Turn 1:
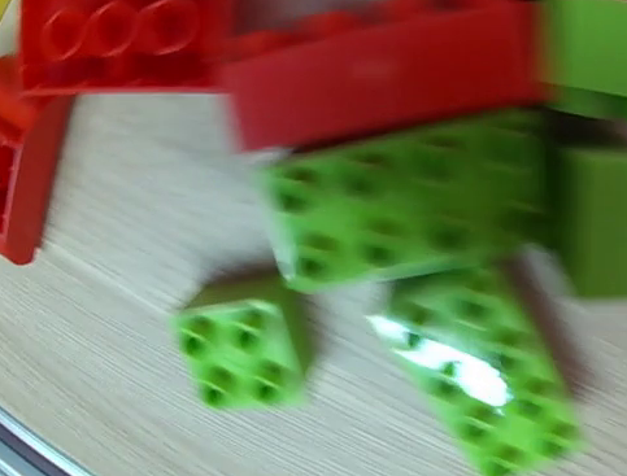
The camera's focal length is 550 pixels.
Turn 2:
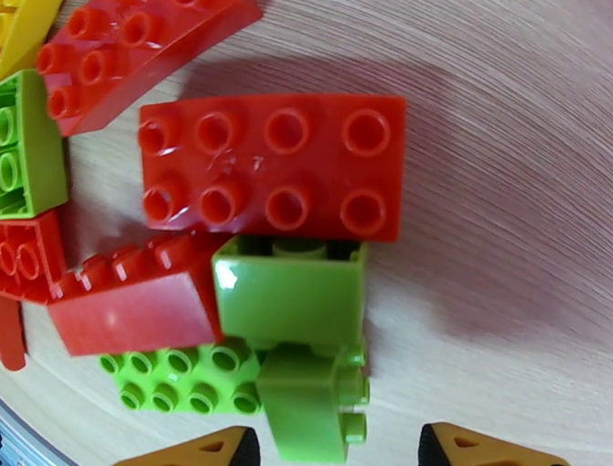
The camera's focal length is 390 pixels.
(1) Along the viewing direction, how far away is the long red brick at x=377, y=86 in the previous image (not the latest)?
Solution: The distance from the camera to the long red brick at x=377, y=86 in the previous image (not the latest) comes out to 0.100 m.
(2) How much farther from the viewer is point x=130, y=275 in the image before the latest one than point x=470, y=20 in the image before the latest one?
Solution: Point x=130, y=275 in the image before the latest one is more remote from the camera than point x=470, y=20 in the image before the latest one by 0.075 m.
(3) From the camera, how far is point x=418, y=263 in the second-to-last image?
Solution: From where the picture was taken, point x=418, y=263 in the second-to-last image is about 0.120 m away.
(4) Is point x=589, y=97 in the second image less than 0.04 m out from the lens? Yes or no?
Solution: no
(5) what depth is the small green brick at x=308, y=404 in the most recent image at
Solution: The range from the camera to the small green brick at x=308, y=404 in the most recent image is 0.086 m.
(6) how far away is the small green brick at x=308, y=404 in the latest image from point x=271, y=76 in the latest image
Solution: Measured in 3D, the distance from point x=271, y=76 in the latest image to the small green brick at x=308, y=404 in the latest image is 0.082 m.
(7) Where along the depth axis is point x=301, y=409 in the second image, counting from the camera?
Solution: Relative to the camera, point x=301, y=409 in the second image sits at a depth of 0.087 m.
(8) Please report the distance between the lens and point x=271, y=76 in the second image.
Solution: From where the picture was taken, point x=271, y=76 in the second image is about 0.094 m away.
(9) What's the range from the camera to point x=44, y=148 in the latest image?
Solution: The estimated depth of point x=44, y=148 in the latest image from the camera is 0.100 m.
